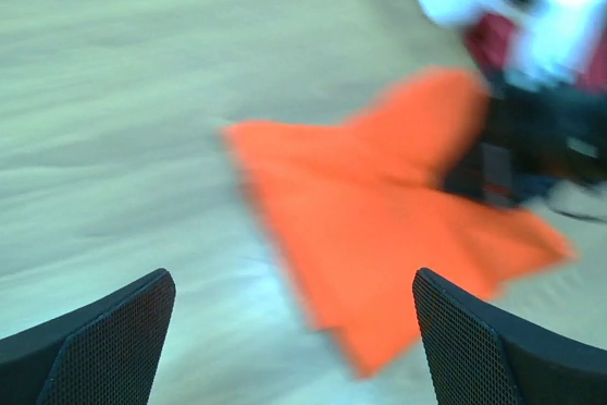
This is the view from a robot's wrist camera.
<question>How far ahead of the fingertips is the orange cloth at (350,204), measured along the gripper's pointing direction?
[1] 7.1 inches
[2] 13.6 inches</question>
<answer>1</answer>
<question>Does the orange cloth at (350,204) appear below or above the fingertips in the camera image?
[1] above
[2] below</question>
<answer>1</answer>
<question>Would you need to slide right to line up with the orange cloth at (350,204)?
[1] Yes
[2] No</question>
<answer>1</answer>
